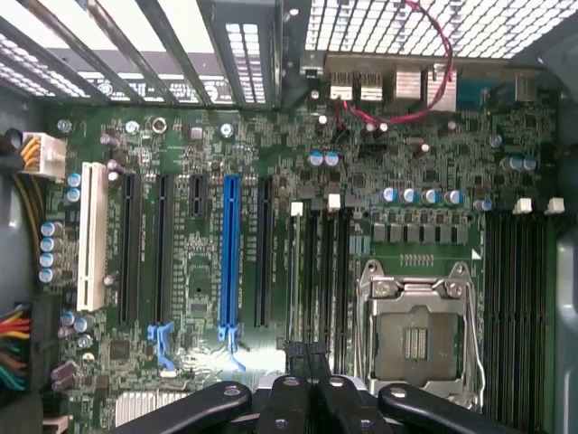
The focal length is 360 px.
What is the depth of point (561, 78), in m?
0.18
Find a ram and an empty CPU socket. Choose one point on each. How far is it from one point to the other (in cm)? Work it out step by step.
Ram: pixel (294, 280), depth ≈ 22.0 cm
Empty CPU socket: pixel (415, 338), depth ≈ 22.0 cm
Gap across the image ≈ 8.4 cm
Depth gap = 22.0 − 22.0 = 0.0 cm
Distance = √(gap across the image² + depth gap²) = √(8.4² + 0.0²) = 8.4 cm
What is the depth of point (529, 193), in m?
0.22
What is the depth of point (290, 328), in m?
0.22
